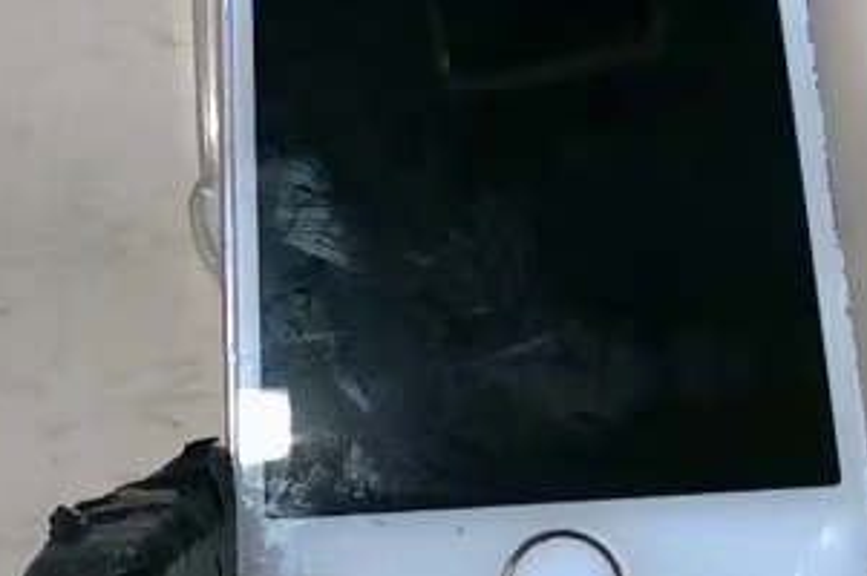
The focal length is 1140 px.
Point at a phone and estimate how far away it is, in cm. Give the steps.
Pixel: (548, 419)
Opposite edges: (223, 221), (826, 172)
Size in the image = √((826 − 223)² + (221 − 172)²) = 605 px
Physical size ≈ 5.5 cm
Distance from the camera = focal length × physical size ÷ size in the image = 1140 × 5.5 ÷ 605 = 10.4 cm
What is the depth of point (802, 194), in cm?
10.1
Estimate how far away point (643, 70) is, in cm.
10.4
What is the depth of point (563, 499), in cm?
9.6
